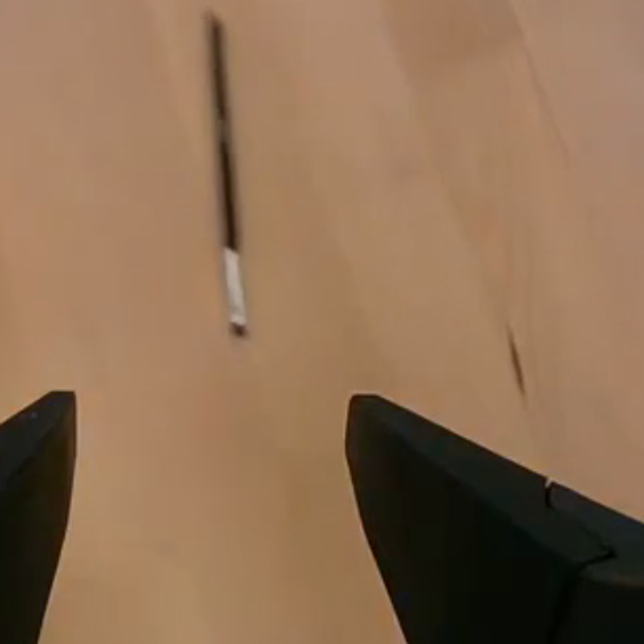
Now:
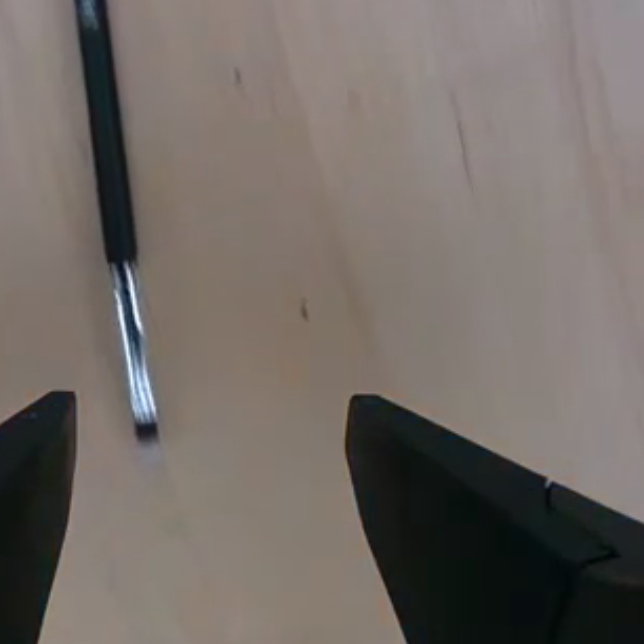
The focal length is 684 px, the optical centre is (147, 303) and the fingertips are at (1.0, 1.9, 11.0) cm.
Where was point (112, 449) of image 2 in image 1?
[218, 339]
